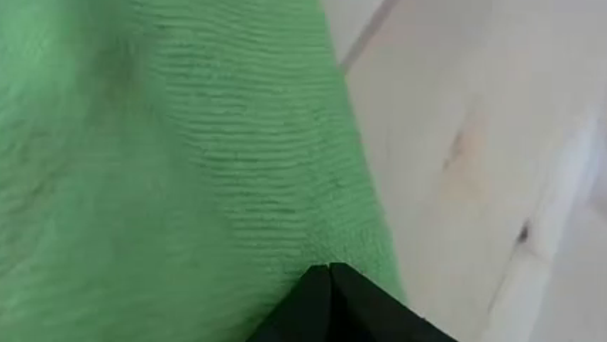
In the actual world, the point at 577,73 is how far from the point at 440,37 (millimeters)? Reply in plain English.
The Euclidean distance from the point at 577,73 to the point at 440,37 measures 60 mm.
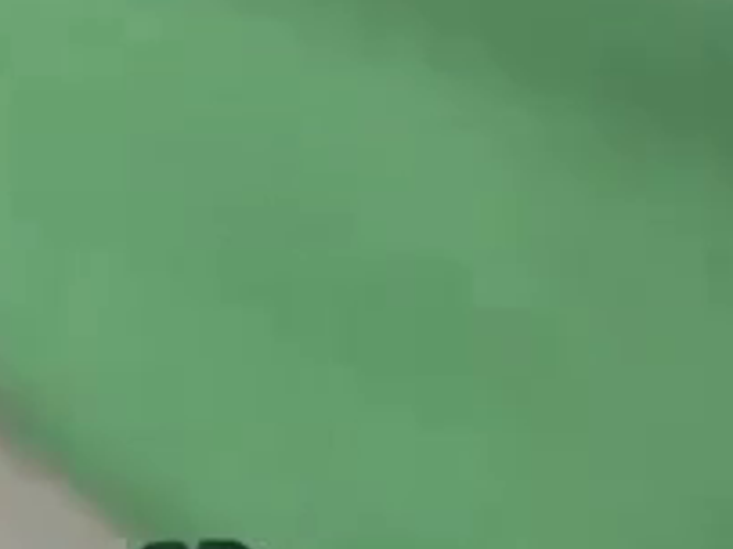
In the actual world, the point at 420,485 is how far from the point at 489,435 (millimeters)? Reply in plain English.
The Euclidean distance from the point at 420,485 to the point at 489,435 measures 10 mm.
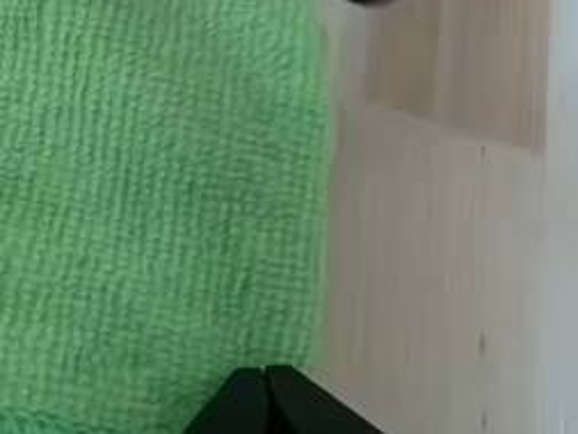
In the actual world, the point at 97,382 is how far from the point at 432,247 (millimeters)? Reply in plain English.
The Euclidean distance from the point at 97,382 to the point at 432,247 measures 60 mm.
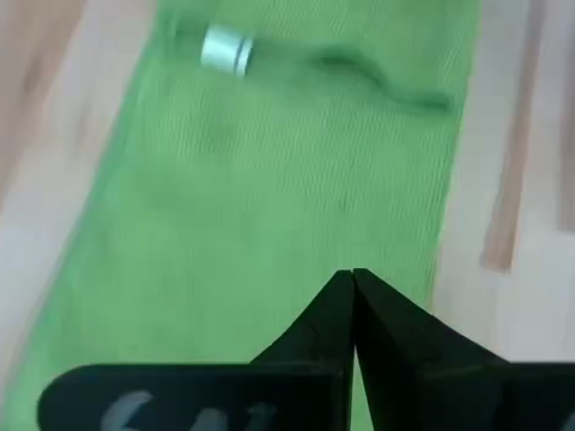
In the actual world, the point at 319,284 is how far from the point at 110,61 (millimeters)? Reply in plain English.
The Euclidean distance from the point at 319,284 to the point at 110,61 measures 137 mm.
